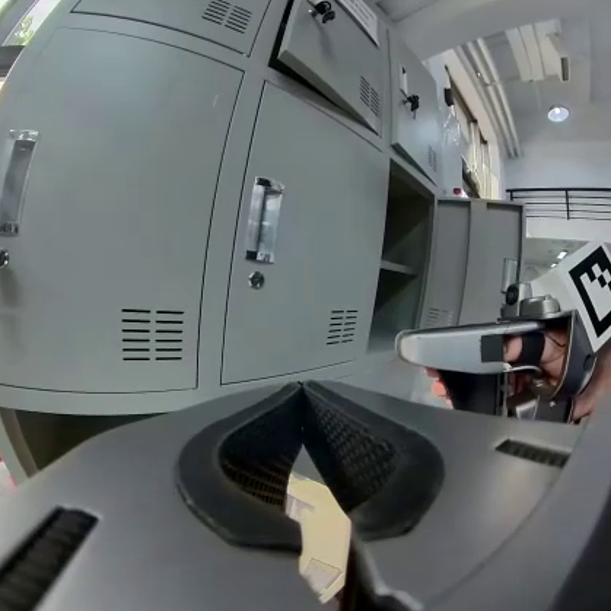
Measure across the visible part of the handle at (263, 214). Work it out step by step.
Real size ≈ 10.9 cm
Endpoints: (257, 262), (269, 180)
Size in pixels = √((269 − 257)² + (262 − 180)²) = 83 px
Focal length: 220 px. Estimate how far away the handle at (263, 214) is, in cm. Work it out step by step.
Depth = focal length × real size / size in pixels = 220 × 10.9 / 83 = 28.9 cm
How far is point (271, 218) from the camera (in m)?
0.280
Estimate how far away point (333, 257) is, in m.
0.347
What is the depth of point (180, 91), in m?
0.193
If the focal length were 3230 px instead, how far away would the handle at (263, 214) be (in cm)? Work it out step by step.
Depth = focal length × real size / size in pixels = 3230 × 10.9 / 83 = 424.2 cm
